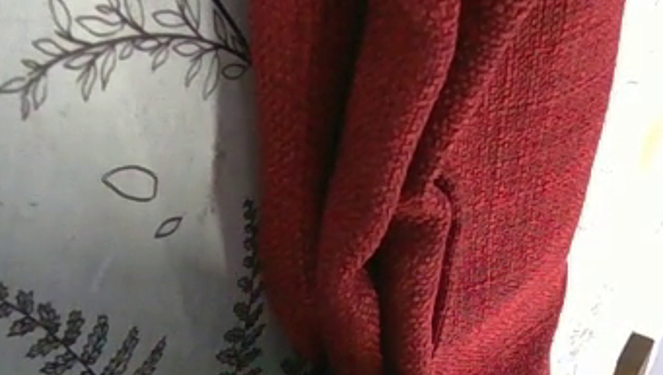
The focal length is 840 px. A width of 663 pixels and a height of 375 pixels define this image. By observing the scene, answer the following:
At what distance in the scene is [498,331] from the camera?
156 millimetres

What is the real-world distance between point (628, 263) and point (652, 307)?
167 mm

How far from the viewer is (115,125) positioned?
89 mm

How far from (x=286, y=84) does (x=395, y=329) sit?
40 mm

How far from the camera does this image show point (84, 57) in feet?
0.272

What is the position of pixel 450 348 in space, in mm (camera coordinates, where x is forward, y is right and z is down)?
(144, 21, 28)

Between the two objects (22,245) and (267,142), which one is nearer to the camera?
(22,245)

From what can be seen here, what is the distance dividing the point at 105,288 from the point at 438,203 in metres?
0.047

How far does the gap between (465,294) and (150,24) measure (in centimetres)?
7.4

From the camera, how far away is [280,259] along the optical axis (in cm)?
11.9

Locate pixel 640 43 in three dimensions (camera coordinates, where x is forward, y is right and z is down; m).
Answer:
(0.282, 0.105, -0.048)

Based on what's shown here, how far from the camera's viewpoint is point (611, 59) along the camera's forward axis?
141 millimetres

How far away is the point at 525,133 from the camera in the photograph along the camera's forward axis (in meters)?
0.132

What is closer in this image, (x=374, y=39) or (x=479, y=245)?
(x=374, y=39)

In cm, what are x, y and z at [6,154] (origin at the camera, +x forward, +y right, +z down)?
(7.9, -3.0, -0.3)

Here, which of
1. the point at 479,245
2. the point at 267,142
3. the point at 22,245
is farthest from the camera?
the point at 479,245

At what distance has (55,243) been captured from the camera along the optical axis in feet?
0.284

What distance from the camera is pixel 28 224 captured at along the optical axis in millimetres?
83

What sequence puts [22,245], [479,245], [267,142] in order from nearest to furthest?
[22,245], [267,142], [479,245]

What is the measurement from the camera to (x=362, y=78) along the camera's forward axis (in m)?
0.104

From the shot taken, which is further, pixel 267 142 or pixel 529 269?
pixel 529 269

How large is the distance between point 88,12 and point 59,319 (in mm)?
32

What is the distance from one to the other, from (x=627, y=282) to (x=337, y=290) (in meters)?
0.353
